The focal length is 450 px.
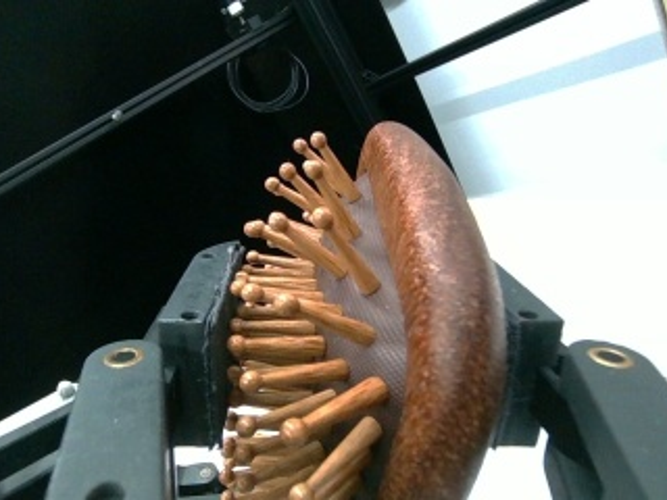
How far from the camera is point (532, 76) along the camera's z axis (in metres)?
1.422

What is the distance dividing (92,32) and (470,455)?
1413mm

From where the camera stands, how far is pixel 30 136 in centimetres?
106.6

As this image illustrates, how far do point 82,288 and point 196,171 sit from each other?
1.534 feet

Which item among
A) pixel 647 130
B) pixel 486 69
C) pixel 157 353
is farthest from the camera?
pixel 486 69

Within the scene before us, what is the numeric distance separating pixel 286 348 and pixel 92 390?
3.7cm

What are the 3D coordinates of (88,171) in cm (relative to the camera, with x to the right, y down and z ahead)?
(-65.3, -20.9, 115.4)

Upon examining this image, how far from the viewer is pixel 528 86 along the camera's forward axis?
144.8 cm

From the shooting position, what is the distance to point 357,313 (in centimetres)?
9.0

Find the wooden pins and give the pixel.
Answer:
(294, 313)

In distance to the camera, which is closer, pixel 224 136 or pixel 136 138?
pixel 136 138

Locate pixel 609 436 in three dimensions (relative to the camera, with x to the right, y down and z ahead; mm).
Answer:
(35, 24, 60)

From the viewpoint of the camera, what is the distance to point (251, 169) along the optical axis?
57.44 inches

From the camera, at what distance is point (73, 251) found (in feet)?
3.760

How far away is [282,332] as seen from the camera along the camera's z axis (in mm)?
93

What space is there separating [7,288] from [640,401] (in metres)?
1.316

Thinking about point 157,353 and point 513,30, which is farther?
point 513,30

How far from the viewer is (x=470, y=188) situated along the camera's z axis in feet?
6.080
